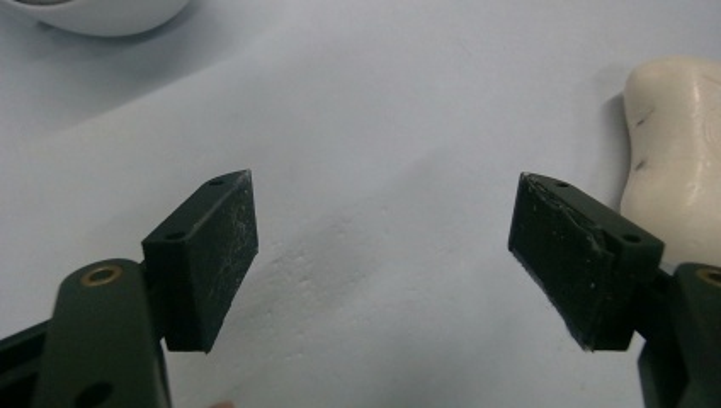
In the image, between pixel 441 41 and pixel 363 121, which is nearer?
pixel 363 121

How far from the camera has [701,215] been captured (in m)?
0.127

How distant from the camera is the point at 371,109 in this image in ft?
0.533

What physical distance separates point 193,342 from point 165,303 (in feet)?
0.034

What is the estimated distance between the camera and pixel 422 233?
0.145 metres

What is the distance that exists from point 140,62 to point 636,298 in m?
0.191

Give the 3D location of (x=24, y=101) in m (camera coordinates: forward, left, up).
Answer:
(0.148, 0.135, 0.042)

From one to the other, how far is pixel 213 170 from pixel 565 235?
0.404 feet

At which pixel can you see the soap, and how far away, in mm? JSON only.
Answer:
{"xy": [675, 160], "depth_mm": 136}

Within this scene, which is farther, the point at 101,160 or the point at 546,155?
the point at 546,155

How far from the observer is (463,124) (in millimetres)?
164

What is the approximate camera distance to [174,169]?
0.473 feet

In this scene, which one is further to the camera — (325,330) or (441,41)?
(441,41)

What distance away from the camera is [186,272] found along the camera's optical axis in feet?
0.235

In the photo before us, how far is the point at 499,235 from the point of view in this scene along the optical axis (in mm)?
148

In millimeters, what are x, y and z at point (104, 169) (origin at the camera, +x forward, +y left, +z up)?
(141, 99, 14)

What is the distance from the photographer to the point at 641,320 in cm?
7.2

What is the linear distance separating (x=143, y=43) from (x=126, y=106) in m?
0.033
